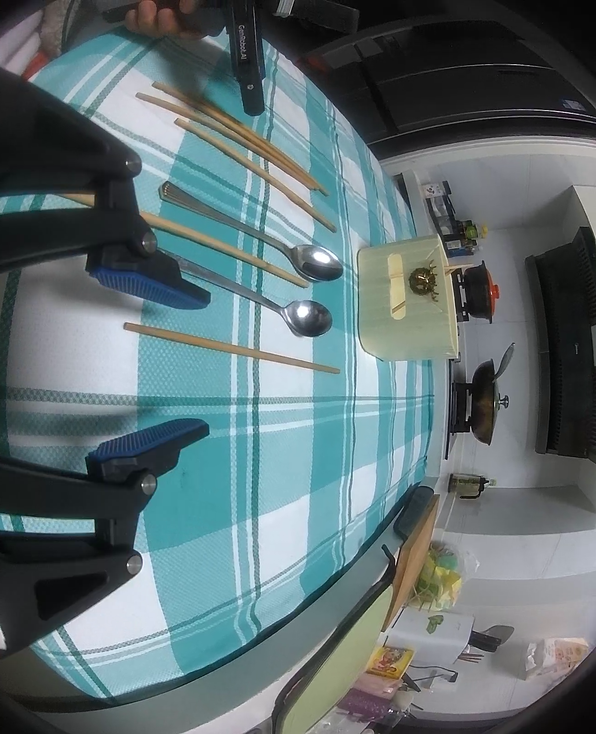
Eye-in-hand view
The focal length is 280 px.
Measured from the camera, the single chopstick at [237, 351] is 8 inches away.
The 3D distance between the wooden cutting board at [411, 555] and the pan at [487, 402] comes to 25 inches.
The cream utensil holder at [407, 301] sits 13 inches from the camera.
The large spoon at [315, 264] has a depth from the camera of 10 inches.
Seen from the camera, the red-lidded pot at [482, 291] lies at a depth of 32 inches.
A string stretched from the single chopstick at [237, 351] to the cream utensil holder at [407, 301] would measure 9 inches.
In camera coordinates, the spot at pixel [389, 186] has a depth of 24 inches.
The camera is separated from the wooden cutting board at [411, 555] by 14 inches.
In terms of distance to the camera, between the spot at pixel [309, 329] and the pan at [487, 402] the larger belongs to the pan at [487, 402].
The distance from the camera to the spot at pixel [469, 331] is 44 inches.
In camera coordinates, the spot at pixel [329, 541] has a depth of 12 inches.
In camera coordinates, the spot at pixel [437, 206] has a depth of 32 inches.
